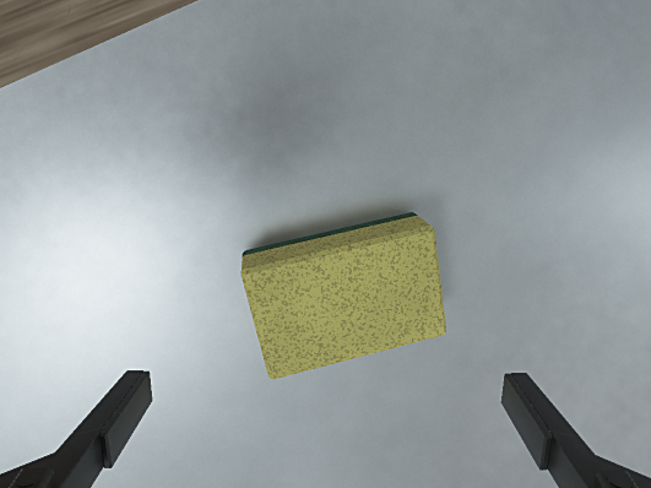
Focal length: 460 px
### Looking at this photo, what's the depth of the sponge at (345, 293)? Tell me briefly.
Approximately 0.215 meters.

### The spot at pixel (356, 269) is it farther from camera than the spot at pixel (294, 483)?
Nope.

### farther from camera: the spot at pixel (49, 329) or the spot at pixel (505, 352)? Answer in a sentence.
The spot at pixel (505, 352) is the farther one.

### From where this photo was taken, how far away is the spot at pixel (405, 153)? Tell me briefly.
0.226 meters from the camera.

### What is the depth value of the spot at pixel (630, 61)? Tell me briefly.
Depth: 0.229 meters.

